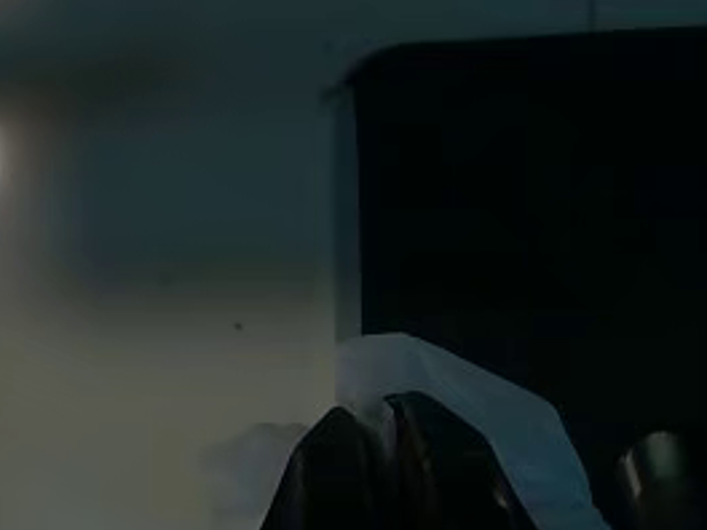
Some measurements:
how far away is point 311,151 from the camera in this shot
Around 67.8 cm.
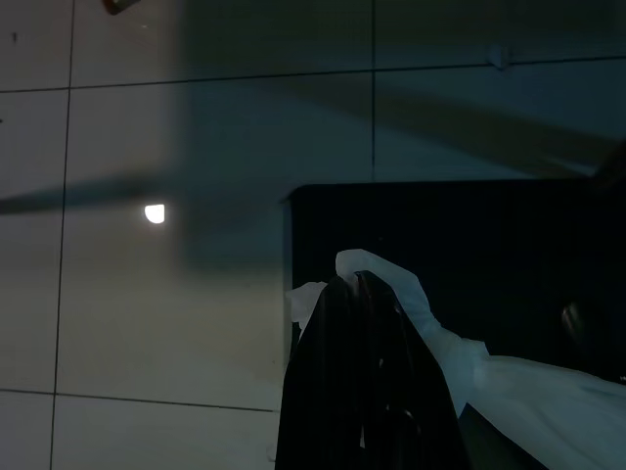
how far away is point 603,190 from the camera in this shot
Around 61.6 cm.
